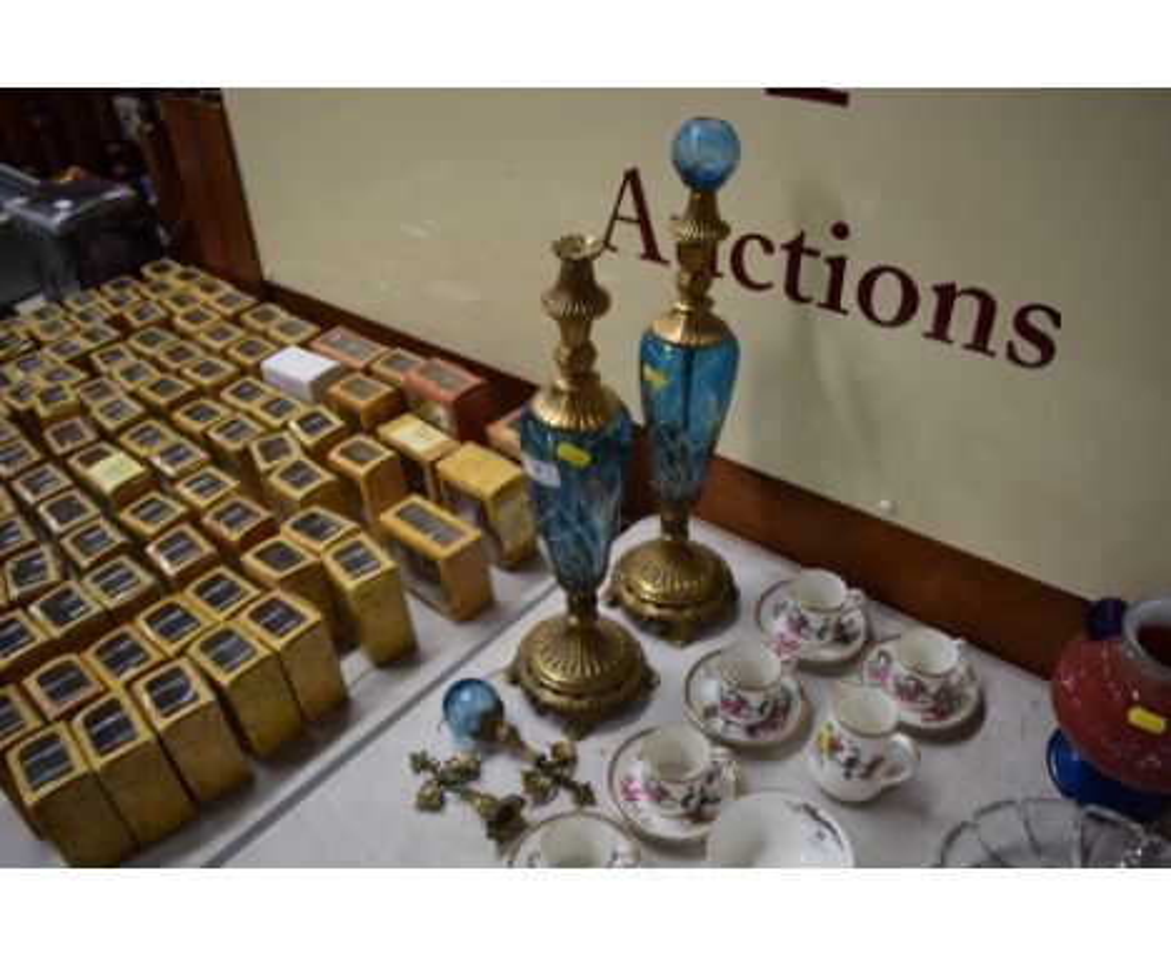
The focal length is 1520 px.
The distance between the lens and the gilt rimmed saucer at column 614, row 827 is 116.3 cm.
